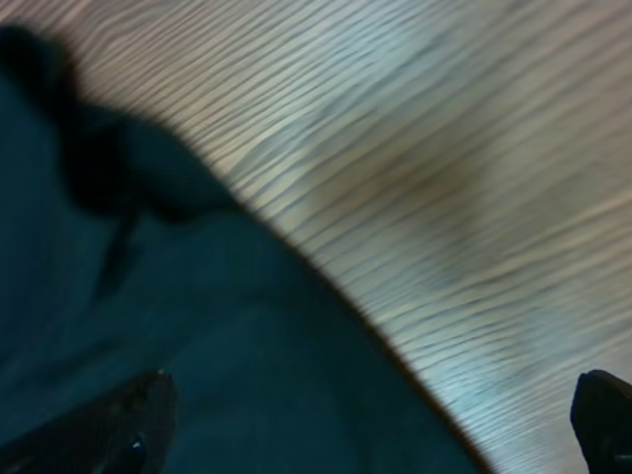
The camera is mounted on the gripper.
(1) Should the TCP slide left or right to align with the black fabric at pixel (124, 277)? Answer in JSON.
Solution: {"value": "left"}
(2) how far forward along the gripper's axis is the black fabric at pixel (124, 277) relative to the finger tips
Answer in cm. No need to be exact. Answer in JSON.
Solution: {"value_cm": 15}
